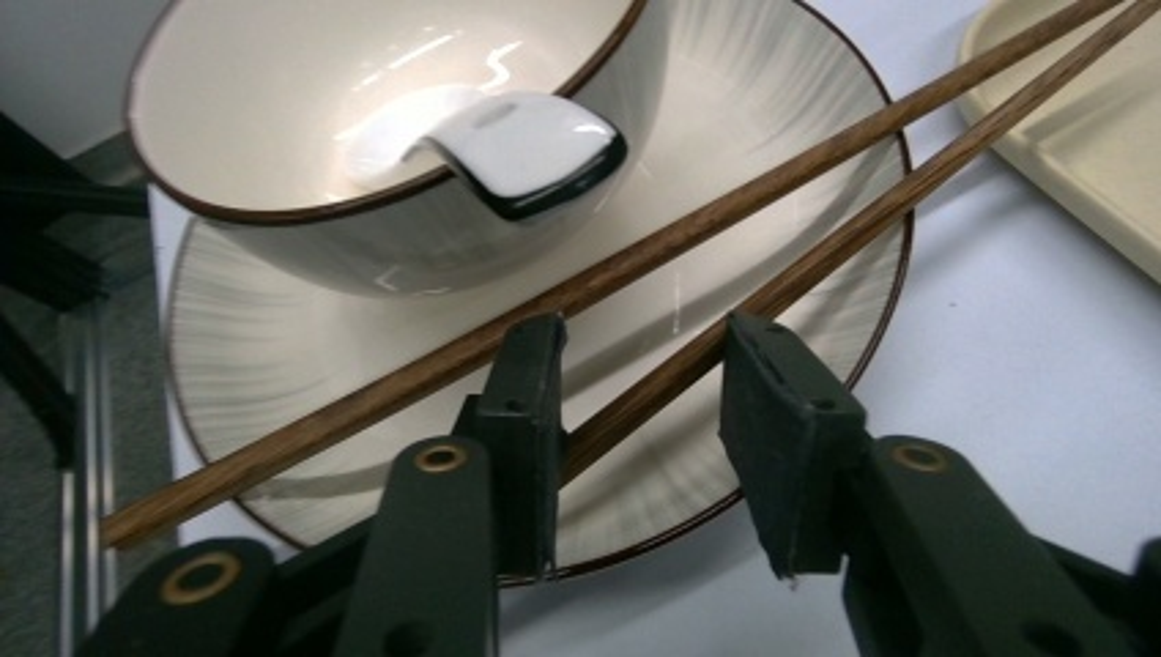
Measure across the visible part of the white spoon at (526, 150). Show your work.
True size ≈ 1.7 cm
Edge pixels: (465, 181), (598, 115)
Size in pixels = √((598 - 465)² + (181 - 115)²) = 148 px
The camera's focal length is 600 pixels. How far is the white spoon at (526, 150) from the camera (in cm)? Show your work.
Distance from the camera = focal length × true size / size in pixels = 600 × 1.7 / 148 = 6.9 cm
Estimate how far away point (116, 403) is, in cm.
103.2
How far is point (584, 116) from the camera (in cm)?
7.0
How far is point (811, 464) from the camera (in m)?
0.069
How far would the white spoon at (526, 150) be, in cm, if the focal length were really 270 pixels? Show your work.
Distance from the camera = focal length × true size / size in pixels = 270 × 1.7 / 148 = 3.1 cm
